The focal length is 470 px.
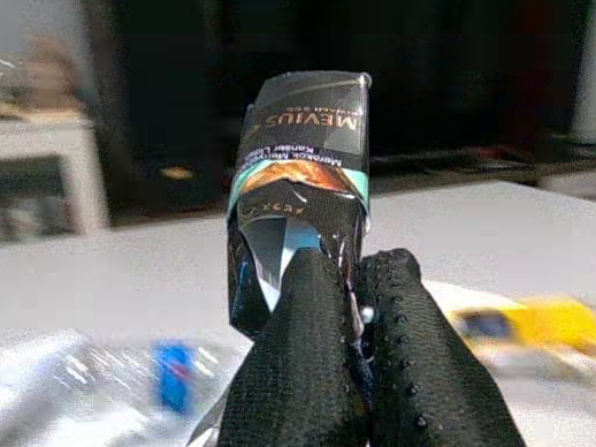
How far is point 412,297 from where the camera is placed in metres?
0.078

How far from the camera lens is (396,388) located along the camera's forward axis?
0.063 metres

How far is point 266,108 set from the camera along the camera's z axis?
15.0 centimetres

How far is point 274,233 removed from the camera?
0.388 feet

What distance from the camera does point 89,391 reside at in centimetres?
29.8

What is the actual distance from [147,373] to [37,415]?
0.222 ft

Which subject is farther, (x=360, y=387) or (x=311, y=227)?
(x=311, y=227)

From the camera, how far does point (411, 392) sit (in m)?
0.061

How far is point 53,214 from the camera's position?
3.697 ft

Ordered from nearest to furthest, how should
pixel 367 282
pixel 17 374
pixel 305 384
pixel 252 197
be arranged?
pixel 305 384, pixel 367 282, pixel 252 197, pixel 17 374

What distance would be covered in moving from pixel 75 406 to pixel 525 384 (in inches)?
12.24

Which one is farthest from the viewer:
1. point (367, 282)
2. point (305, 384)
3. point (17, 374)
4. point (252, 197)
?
point (17, 374)

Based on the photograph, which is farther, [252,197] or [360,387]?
[252,197]

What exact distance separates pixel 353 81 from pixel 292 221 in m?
0.061

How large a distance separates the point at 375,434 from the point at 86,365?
0.947 ft

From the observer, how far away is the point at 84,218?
1.130 meters

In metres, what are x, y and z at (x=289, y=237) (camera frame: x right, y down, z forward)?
(-0.002, 0.004, 0.116)

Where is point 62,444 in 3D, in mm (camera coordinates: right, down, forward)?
(-140, 131, 277)

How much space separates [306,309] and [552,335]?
320mm

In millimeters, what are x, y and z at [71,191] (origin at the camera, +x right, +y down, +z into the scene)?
(-534, -74, 1113)

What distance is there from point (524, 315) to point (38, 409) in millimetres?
335

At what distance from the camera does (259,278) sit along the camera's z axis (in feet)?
0.377

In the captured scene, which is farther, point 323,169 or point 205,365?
point 205,365
